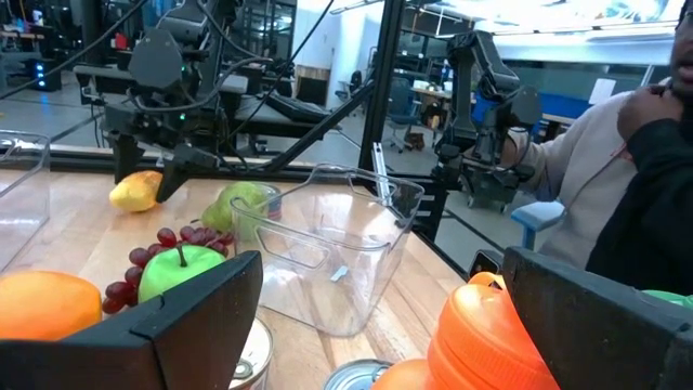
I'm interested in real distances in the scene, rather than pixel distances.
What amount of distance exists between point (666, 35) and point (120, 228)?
5.148m

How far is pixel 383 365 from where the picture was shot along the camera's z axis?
10.72 inches

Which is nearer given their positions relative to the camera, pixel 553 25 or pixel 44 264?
pixel 44 264

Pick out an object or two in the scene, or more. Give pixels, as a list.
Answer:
- person (639, 163)

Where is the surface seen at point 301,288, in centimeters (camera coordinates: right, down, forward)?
(-4.6, 8.6, 33.7)

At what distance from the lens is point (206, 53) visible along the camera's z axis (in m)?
0.514

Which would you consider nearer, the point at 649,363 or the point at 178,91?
the point at 649,363

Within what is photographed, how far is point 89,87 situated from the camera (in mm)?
987

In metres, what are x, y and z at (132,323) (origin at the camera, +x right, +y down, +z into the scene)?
(-0.039, 0.022, 0.063)

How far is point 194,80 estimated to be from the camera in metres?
0.507

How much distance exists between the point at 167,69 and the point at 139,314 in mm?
461

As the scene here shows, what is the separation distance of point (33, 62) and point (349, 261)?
5186 mm

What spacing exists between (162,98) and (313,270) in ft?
1.097

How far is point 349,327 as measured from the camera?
0.341 meters

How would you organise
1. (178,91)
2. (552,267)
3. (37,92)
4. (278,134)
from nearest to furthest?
1. (552,267)
2. (178,91)
3. (278,134)
4. (37,92)

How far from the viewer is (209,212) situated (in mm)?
481

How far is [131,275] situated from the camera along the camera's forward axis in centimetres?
32.6

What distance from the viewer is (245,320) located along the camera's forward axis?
0.306 feet
